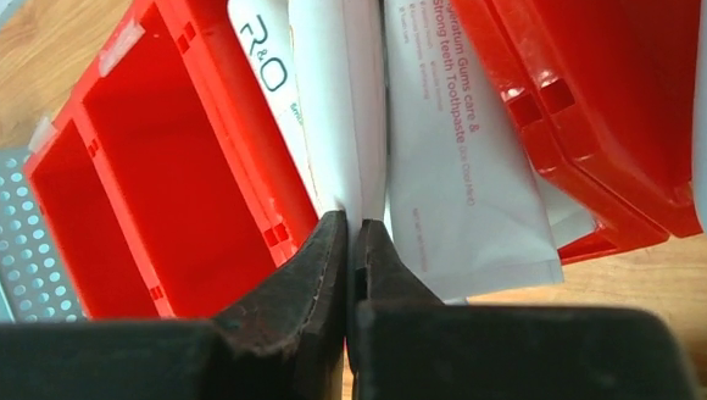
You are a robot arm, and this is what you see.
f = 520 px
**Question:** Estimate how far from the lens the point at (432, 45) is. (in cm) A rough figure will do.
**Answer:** 16 centimeters

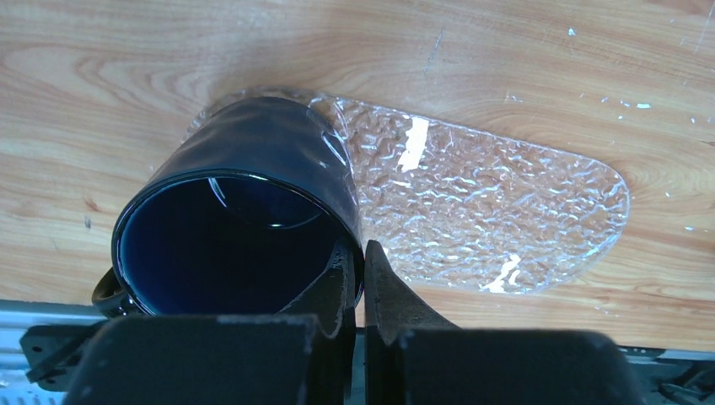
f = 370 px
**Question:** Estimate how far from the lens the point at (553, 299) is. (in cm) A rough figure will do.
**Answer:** 30 centimeters

